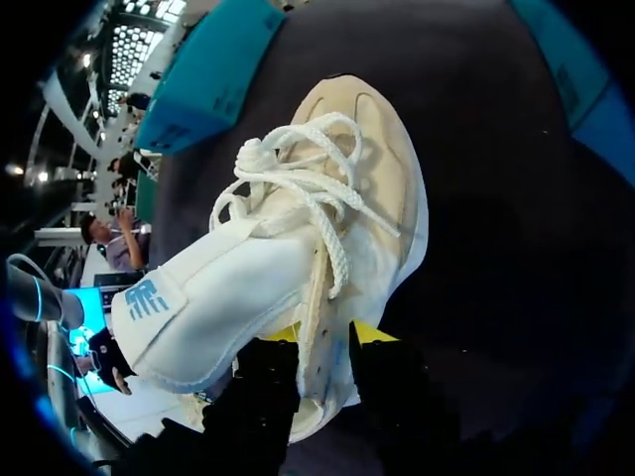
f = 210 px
Of the two, pixel (474, 99) and pixel (259, 318), the farther is pixel (474, 99).
In this photo, of pixel (377, 310) and pixel (175, 280), the one closer to the camera is pixel (175, 280).
The range from the camera to pixel (256, 163) is 92mm.
The depth of pixel (190, 280) is 75mm.
Measured point to point, pixel (474, 99) and pixel (377, 310) are 183mm apart.
